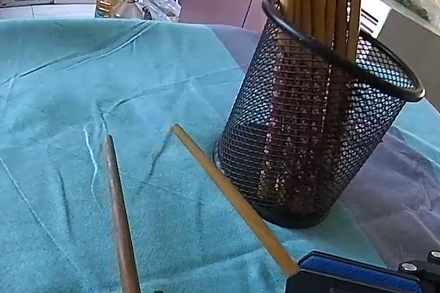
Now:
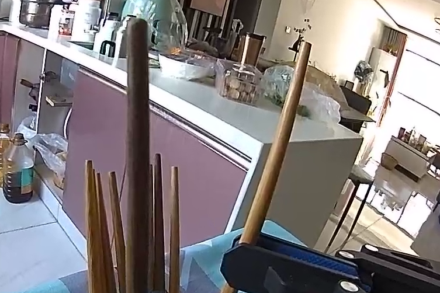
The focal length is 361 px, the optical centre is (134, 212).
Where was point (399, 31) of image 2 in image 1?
out of view
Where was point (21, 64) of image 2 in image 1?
out of view
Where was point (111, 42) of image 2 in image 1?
out of view
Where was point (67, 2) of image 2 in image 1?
out of view
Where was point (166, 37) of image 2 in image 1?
out of view
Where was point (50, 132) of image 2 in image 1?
out of view
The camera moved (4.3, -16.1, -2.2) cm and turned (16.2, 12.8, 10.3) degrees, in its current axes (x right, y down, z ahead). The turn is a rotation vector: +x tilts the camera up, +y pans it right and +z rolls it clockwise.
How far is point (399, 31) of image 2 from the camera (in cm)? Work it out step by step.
Match in image 1: out of view, so can't triangulate
Depth by eye ≈ 449.8 cm
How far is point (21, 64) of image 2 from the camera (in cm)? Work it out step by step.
Match in image 1: out of view, so can't triangulate
Depth by eye ≈ 183.9 cm
